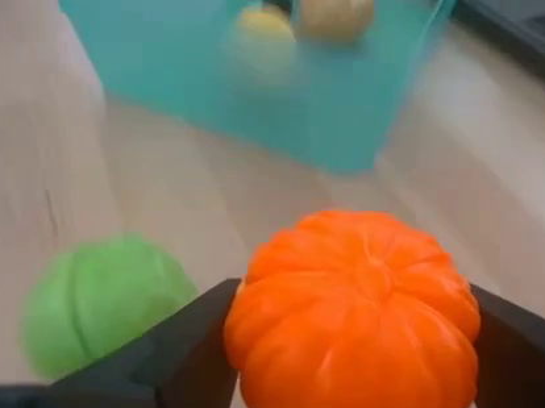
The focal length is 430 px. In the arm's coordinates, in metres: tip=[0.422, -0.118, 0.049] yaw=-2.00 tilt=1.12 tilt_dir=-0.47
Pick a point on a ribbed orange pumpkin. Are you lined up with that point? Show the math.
Ribbed orange pumpkin: at (350, 333)
Going straight down, the gripper lands at: (350, 305)
Error right in the image ≈ -0.005 m
Error up in the image ≈ -0.022 m
Image right, in the arm's axes = (cos(yaw), sin(yaw)) = (cos(-2.00), sin(-2.00)) = (-0.416, -0.909)
Image up, in the arm's axes = (-sin(yaw), cos(yaw)) = (0.909, -0.416)
Move = error right × image right + error up × image up = -0.005 × (-0.416, -0.909) + (-0.022) × (0.909, -0.416) = (-0.018, 0.014) m
Goal = tip + move = (0.422, -0.118) + (-0.018, 0.014) = (0.404, -0.104) m
Distance to move = √((-0.018)² + 0.014²) = 0.023 m
Lined up (within 0.02 m)? 0.023 ≥ 0.02, so no
